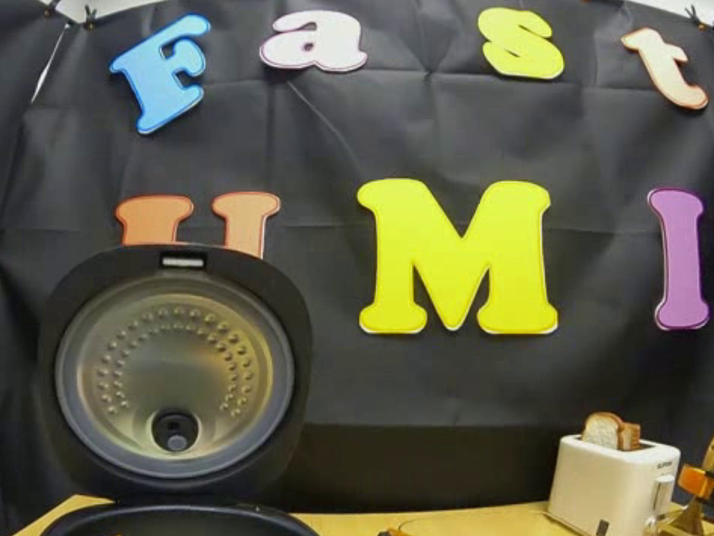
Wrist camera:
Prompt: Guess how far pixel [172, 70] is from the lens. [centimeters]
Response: 92.8 centimeters

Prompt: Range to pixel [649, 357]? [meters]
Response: 0.737 meters

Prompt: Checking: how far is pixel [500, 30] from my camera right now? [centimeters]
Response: 89.0 centimeters

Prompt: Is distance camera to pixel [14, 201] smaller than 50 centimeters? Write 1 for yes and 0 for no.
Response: 0

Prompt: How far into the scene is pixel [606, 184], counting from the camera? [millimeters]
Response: 803 millimeters

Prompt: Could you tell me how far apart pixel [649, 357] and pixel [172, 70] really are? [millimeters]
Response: 1145 millimeters

